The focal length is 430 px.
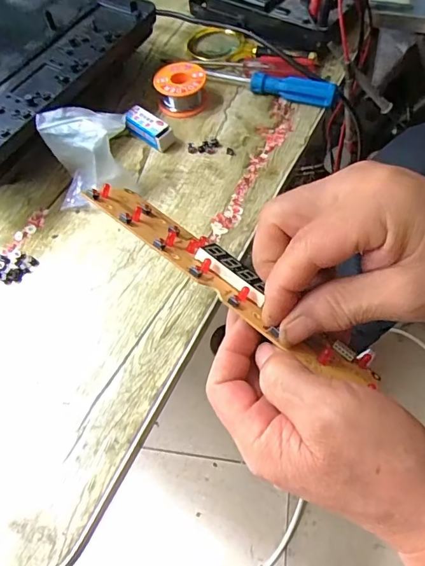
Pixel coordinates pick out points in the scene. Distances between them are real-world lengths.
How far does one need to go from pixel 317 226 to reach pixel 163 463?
63.1 cm

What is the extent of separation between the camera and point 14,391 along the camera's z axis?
1.058ft

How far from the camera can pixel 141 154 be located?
0.436 metres

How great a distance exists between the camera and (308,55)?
47.9 centimetres

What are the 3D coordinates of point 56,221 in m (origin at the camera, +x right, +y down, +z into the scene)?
(-0.145, -0.057, 0.400)

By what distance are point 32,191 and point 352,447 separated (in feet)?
1.226

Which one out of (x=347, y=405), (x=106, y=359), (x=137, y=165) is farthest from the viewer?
(x=137, y=165)

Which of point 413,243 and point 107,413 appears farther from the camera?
point 107,413

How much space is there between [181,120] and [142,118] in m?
0.045

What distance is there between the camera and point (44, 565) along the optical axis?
10.41 inches

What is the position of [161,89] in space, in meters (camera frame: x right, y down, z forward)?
(-0.053, -0.201, 0.446)

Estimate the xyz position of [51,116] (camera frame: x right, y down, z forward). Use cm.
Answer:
(-13.7, -14.2, 36.6)

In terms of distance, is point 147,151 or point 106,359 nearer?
point 106,359

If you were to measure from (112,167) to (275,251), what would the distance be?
0.220 m

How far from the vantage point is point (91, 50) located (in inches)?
17.43

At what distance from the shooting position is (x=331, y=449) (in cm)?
18.5

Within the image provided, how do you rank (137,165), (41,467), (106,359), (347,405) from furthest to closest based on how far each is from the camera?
(137,165) > (106,359) > (41,467) > (347,405)

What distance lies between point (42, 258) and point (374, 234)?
0.291 meters

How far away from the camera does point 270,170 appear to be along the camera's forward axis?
1.365 feet

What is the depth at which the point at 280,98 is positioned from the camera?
464 mm

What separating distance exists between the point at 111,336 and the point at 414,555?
238mm

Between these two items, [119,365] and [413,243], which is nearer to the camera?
[413,243]

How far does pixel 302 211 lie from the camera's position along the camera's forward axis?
22.0 cm
